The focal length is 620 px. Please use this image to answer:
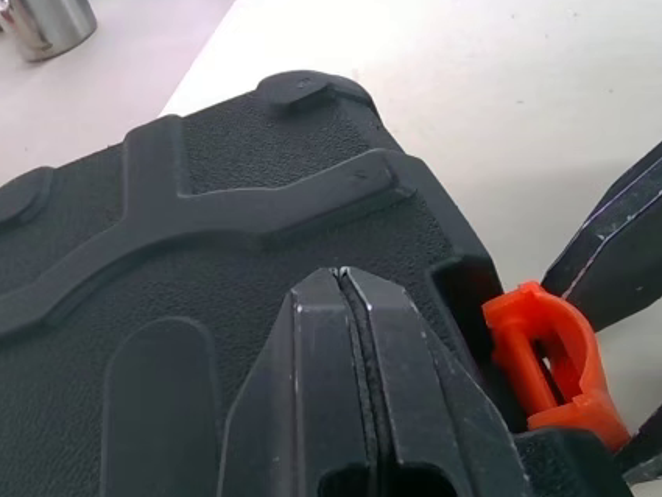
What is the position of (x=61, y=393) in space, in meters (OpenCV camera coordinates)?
(-0.063, 0.034, 0.138)

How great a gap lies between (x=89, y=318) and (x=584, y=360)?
0.114m

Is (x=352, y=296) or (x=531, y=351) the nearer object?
(x=352, y=296)

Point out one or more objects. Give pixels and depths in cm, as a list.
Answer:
- latch (542, 359): 10.8 cm

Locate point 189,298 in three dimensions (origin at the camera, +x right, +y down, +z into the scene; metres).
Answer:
(-0.034, 0.012, 0.145)

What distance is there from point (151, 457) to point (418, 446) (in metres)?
0.075

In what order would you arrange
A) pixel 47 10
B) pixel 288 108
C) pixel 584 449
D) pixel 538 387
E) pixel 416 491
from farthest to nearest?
pixel 47 10, pixel 288 108, pixel 538 387, pixel 584 449, pixel 416 491

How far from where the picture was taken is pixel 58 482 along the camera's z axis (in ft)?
0.403

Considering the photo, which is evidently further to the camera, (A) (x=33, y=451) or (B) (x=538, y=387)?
(A) (x=33, y=451)

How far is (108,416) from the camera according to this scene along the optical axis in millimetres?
127

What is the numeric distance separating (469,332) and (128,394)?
0.073m

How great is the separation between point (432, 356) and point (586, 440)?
0.029m

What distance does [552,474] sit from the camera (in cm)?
7.7

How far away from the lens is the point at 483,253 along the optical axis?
0.125 metres

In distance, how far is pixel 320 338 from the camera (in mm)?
69

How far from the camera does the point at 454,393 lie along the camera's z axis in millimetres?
66

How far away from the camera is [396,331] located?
0.236 feet

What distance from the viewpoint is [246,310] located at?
136mm
